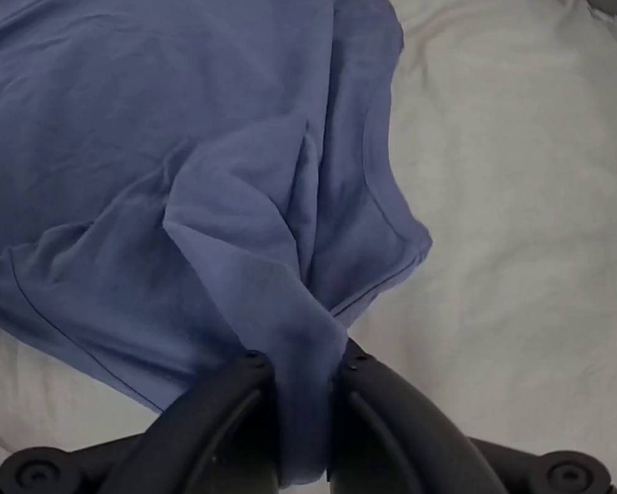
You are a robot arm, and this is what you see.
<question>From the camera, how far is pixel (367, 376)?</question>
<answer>88mm</answer>
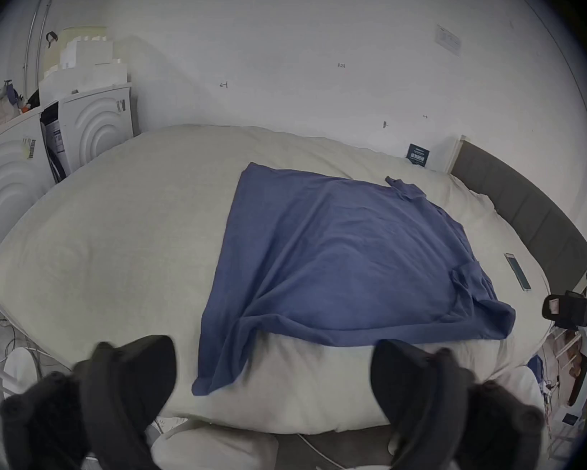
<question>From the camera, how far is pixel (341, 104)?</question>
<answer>1023mm</answer>
